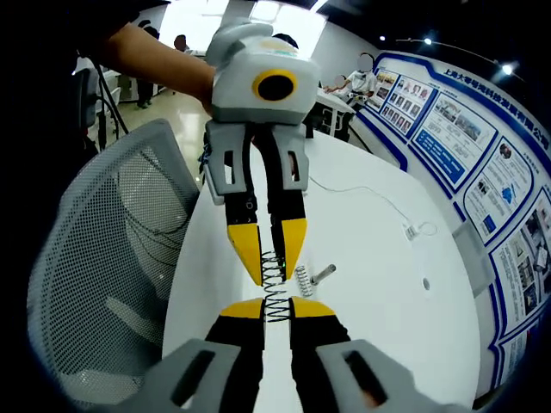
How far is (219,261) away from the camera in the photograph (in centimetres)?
25.7

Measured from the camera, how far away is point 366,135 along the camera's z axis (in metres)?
3.39

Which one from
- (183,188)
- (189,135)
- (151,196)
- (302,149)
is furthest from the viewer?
(189,135)

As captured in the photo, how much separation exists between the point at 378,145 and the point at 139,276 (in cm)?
380.4

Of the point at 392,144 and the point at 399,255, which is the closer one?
the point at 399,255

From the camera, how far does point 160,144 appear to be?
8.85 inches

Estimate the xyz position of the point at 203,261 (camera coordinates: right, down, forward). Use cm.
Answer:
(-11.2, 7.4, 24.8)

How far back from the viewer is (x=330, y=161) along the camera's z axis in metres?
0.59

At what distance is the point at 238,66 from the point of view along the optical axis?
0.08 m

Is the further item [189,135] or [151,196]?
[189,135]

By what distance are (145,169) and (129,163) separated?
0.110 feet

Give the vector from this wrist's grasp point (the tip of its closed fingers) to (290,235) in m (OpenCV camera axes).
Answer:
(0.005, -0.045, 0.011)

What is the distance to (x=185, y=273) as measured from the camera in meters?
0.23

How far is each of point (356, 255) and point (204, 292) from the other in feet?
0.98

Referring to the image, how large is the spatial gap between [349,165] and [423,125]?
257.6 centimetres

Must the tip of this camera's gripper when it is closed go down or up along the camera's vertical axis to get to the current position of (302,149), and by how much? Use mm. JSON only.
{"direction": "up", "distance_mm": 115}

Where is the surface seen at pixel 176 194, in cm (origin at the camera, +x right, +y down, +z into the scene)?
(-18.4, -3.3, 28.7)

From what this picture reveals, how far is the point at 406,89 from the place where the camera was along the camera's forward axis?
2.08 m

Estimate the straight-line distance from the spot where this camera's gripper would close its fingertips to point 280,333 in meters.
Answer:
0.14

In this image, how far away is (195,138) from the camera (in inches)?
70.57

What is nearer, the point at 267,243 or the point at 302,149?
the point at 302,149

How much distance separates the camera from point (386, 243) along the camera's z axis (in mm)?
411

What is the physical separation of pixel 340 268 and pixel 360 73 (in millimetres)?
2972

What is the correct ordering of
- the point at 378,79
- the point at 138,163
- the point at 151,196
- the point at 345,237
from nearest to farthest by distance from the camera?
1. the point at 138,163
2. the point at 151,196
3. the point at 345,237
4. the point at 378,79

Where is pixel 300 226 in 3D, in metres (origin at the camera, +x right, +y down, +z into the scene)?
(0.016, 0.011, 0.139)

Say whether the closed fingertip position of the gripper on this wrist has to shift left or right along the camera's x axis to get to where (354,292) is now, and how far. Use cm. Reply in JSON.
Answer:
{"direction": "right", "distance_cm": 13.5}

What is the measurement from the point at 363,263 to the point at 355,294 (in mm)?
78
